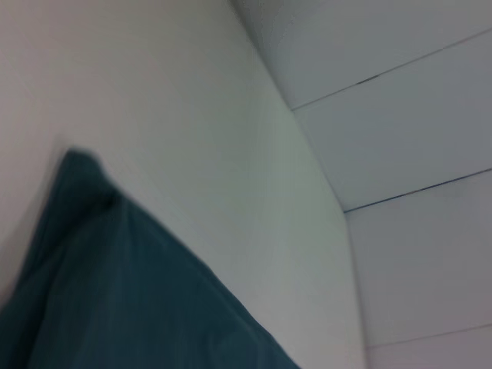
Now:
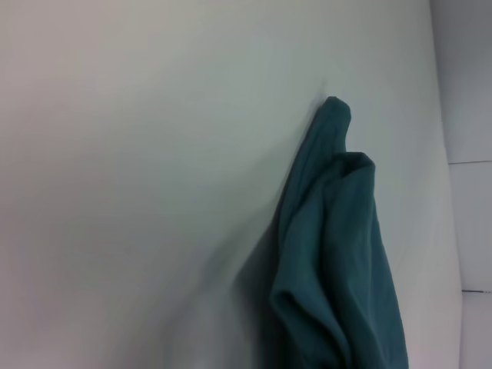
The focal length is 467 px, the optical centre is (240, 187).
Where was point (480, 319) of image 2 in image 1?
[361, 233]
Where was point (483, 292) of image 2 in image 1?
[358, 209]
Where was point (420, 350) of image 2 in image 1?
[288, 296]
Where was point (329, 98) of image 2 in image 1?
[70, 149]
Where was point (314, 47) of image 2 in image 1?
[36, 106]
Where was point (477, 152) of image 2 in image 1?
[309, 94]
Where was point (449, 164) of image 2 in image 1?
[290, 110]
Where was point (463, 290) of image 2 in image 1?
[342, 213]
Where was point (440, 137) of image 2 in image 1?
[271, 92]
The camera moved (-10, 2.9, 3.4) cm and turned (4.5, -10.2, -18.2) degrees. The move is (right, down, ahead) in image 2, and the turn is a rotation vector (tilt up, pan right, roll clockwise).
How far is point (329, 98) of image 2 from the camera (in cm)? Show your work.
In image 1: (70, 149)
Lens distortion: small
Corrected for the turn = (70, 149) rotated by (-4.5, 10.2, 18.2) degrees = (172, 150)
Parallax in x = 172 - 329 = -157 px
Pixels from centre = 172 - 240 = -68 px
Depth = (focal length * move right - pixels from centre * move ahead) / parallax = (467 * (-10) - (-68) * 3.4) / (-157) = (-4670 - (-231.2)) / (-157) = -4438.8 / (-157) = 28.3 cm
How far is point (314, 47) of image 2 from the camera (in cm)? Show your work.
In image 1: (36, 106)
Lens distortion: small
Corrected for the turn = (36, 106) rotated by (-4.5, 10.2, 18.2) degrees = (156, 103)
Parallax in x = 156 - 314 = -158 px
Pixels from centre = 156 - 240 = -84 px
Depth = (focal length * move right - pixels from centre * move ahead) / parallax = (467 * (-10) - (-84) * 3.4) / (-158) = (-4670 - (-285.6)) / (-158) = -4384.4 / (-158) = 27.7 cm
